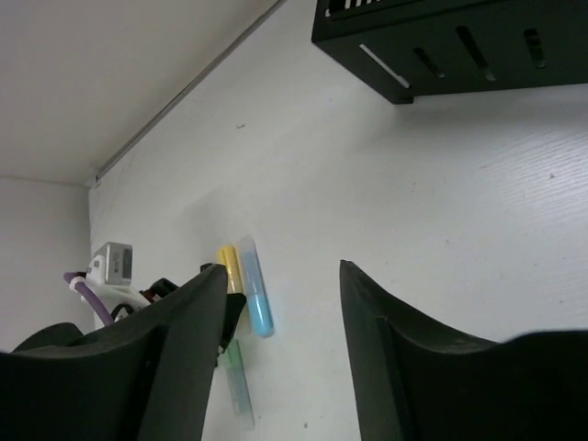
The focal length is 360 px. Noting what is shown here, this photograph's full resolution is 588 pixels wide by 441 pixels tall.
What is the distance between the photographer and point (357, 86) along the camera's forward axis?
0.37 metres

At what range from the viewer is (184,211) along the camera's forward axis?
55.9 centimetres

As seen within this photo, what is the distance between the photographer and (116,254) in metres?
0.34

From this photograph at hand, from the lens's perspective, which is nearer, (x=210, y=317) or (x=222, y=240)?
(x=210, y=317)

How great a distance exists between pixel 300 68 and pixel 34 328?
0.71m

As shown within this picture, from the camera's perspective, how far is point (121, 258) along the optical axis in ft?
1.12

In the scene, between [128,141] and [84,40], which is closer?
[84,40]

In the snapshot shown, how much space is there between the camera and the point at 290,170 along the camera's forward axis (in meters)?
0.42

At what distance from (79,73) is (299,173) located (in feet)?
1.28

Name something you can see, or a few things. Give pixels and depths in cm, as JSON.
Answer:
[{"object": "box", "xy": [450, 46], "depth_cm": 21.7}]

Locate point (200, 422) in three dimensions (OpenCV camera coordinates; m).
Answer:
(-0.029, 0.061, 0.111)

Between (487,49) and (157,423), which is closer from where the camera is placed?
(157,423)

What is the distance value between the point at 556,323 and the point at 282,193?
11.21 inches

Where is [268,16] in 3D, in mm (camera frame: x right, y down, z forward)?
(-36, -272, 475)

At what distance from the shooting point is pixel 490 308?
0.902ft

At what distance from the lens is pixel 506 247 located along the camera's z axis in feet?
0.89

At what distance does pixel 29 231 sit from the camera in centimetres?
76.4
